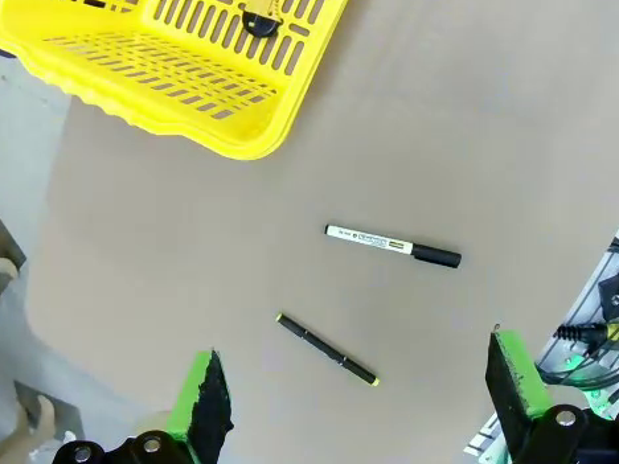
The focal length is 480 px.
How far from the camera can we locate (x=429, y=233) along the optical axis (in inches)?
18.22

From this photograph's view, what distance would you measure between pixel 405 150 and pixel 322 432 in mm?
351

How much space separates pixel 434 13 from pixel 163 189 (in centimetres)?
32.9

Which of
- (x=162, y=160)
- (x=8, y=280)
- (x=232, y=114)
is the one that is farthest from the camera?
(x=8, y=280)

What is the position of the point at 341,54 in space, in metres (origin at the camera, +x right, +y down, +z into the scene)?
(0.030, -0.166, 0.428)

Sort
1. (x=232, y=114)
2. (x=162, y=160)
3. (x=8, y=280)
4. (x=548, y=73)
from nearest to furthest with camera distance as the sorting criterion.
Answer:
(x=232, y=114)
(x=548, y=73)
(x=162, y=160)
(x=8, y=280)

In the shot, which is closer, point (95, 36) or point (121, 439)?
point (95, 36)

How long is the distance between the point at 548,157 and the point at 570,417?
1.275ft

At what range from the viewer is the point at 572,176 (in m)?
0.422

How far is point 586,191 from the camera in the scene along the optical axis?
423mm

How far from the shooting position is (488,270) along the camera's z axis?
0.463 m

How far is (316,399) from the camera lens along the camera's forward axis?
21.25 inches

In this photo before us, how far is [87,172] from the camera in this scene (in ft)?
1.663

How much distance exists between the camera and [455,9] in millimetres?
397

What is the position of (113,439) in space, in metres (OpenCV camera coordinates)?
(-0.855, 0.910, 1.834)

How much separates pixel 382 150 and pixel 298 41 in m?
0.131

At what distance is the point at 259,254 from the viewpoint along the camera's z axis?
49.8cm

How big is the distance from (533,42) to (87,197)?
1.659ft

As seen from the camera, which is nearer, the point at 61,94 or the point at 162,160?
the point at 162,160

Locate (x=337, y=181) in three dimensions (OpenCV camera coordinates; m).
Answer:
(0.028, -0.049, 0.463)

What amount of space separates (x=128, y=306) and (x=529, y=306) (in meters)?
0.458

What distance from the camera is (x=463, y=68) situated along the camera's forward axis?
41.2 cm

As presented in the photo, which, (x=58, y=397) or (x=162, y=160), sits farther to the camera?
(x=58, y=397)
